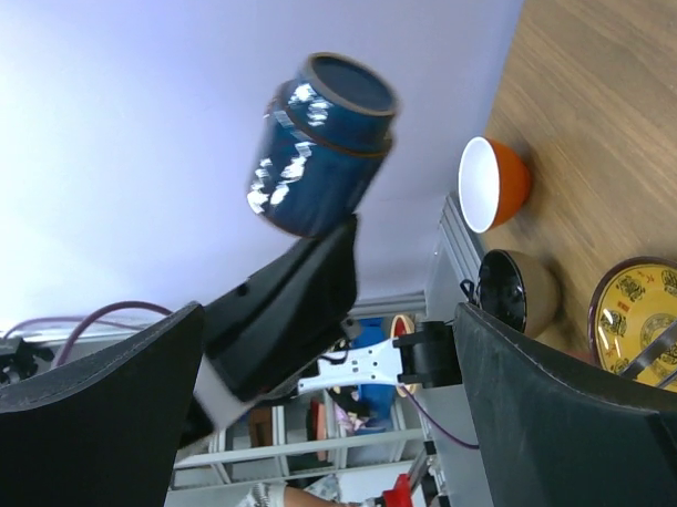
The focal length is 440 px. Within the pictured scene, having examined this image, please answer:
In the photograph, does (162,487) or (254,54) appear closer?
(162,487)

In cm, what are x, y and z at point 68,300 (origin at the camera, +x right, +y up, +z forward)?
(-54.8, -9.6, 88.4)

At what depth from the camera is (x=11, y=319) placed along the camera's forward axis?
910 mm

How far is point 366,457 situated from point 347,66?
2626mm

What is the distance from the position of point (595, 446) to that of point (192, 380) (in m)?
0.109

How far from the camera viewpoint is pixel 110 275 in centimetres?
84.1

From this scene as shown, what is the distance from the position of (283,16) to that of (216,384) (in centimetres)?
46.0

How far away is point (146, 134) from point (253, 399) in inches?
19.82

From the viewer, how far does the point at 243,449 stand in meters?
2.247

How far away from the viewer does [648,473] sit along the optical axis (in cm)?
5.5

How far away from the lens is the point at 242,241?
81.3 centimetres

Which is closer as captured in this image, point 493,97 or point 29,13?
point 29,13

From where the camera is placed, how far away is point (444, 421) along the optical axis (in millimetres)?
906

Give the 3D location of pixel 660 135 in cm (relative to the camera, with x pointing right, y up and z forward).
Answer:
(25.0, 9.1, 32.8)

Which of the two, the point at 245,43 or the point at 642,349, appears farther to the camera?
the point at 245,43

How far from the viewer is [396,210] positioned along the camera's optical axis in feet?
2.623

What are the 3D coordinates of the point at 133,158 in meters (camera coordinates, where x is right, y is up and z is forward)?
(-0.309, 0.143, 0.658)

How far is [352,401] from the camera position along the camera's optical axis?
223.4 centimetres

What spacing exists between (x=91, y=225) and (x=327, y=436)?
72.74 inches

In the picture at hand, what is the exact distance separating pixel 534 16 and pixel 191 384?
535 millimetres

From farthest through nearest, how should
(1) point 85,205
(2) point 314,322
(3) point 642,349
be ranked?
(1) point 85,205, (3) point 642,349, (2) point 314,322

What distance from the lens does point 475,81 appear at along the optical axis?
619 millimetres

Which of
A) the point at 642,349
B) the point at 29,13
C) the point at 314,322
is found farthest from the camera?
the point at 29,13
